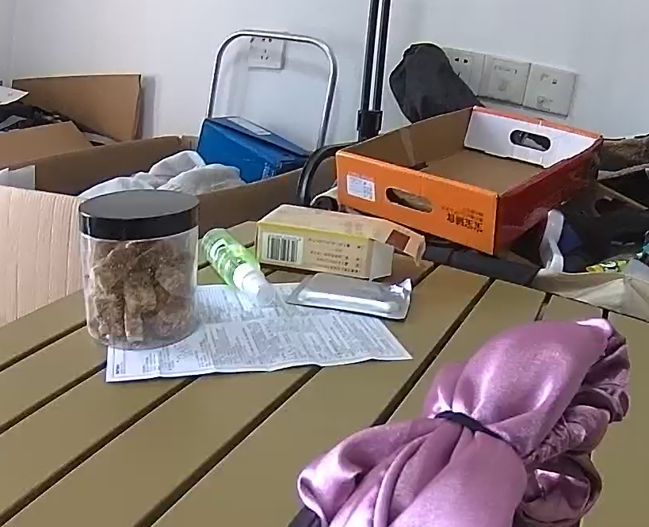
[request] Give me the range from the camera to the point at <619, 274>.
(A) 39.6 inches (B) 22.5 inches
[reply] (B) 22.5 inches
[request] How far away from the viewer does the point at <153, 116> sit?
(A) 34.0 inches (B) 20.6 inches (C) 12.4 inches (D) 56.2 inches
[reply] (D) 56.2 inches
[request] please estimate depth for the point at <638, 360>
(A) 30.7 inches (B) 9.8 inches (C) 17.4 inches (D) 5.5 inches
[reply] (C) 17.4 inches
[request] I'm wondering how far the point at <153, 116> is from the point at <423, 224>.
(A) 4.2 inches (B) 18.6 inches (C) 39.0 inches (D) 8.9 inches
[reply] (C) 39.0 inches
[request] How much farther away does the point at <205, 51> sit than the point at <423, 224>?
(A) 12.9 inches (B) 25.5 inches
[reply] (B) 25.5 inches
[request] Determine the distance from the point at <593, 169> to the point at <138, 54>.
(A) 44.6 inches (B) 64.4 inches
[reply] (A) 44.6 inches
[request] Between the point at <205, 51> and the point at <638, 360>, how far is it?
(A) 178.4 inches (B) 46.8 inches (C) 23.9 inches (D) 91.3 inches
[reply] (B) 46.8 inches
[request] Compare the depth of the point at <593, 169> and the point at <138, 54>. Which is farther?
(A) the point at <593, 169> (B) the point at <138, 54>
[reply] (B) the point at <138, 54>
